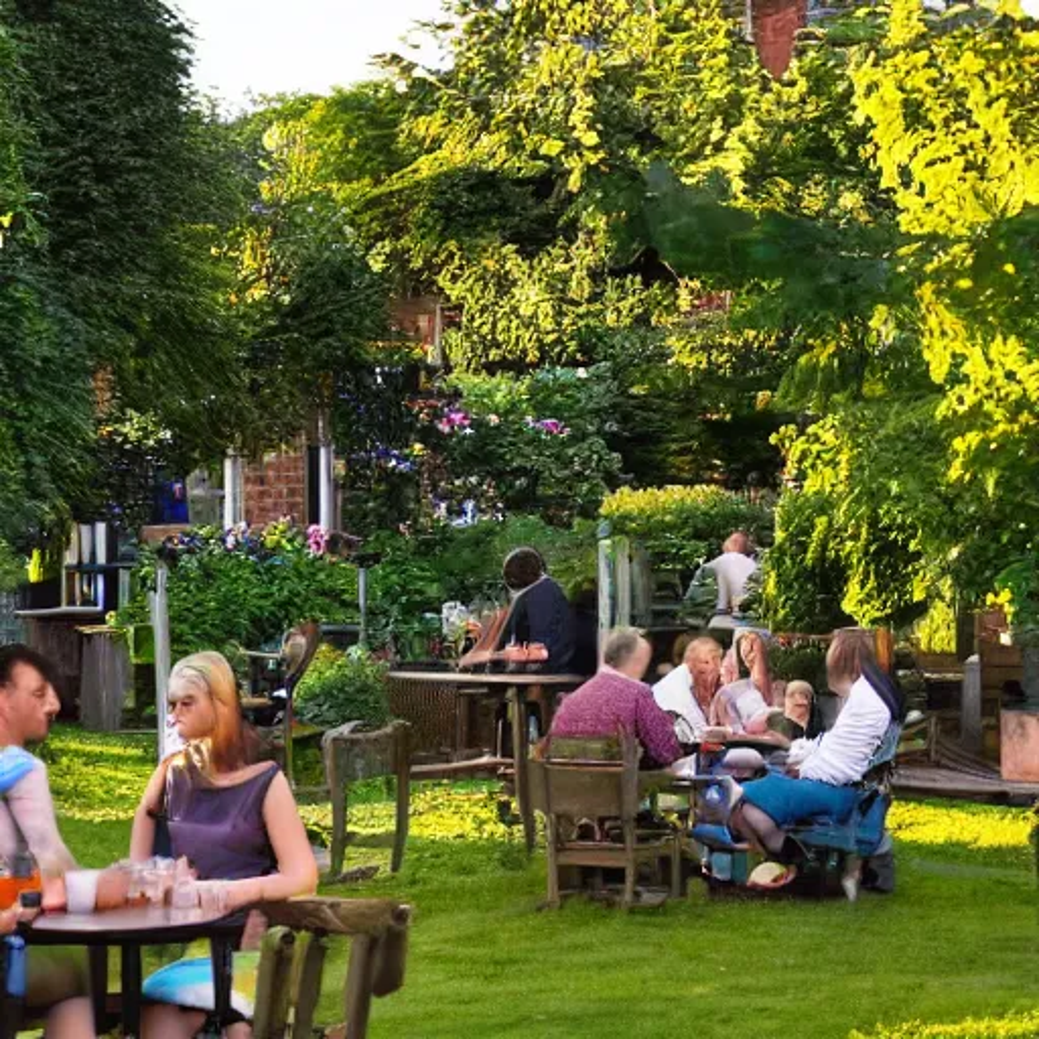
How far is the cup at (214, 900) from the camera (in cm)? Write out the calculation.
Opposite edges: (212, 880), (212, 916)
Physical size: about 8.9 cm
Size in the image = 916 - 880 = 36 px
Focal length: about 3020 px
Distance = focal length * physical size / size in the image = 3020 * 8.9 / 36 = 746.6 cm
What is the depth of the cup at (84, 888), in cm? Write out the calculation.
Opposite edges: (82, 869), (82, 913)
Physical size: about 10.9 cm
Size in the image = 913 - 869 = 44 px
Distance = focal length * physical size / size in the image = 3020 * 10.9 / 44 = 748.1 cm
